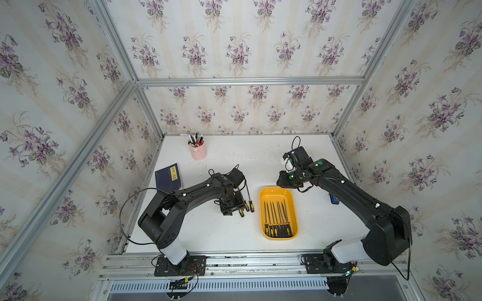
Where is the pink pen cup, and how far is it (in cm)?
(199, 152), 103.8 cm
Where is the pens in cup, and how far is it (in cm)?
(195, 141), 106.1 cm
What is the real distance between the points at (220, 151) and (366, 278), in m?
0.908
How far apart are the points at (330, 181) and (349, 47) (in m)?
0.715
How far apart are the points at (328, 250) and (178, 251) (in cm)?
52.6
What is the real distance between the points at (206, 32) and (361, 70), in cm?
79.5
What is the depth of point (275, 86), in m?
1.033
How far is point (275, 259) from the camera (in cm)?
76.8
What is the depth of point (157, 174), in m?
1.018
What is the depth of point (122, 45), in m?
0.820
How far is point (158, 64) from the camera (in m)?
0.909
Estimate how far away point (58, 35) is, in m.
0.575
